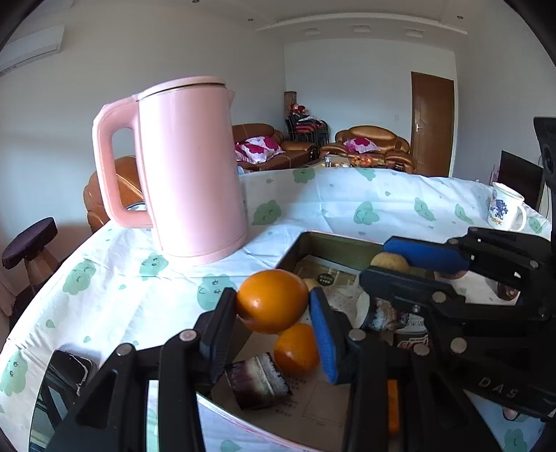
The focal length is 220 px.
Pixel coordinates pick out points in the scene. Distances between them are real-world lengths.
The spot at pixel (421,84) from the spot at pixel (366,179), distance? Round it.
4.3 metres
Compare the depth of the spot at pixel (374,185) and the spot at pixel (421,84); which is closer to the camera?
The spot at pixel (374,185)
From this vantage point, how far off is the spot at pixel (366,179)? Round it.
0.4 metres
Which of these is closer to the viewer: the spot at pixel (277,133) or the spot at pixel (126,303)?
The spot at pixel (126,303)
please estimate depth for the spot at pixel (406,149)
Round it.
3.2 metres
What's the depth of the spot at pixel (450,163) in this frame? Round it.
3.2 metres
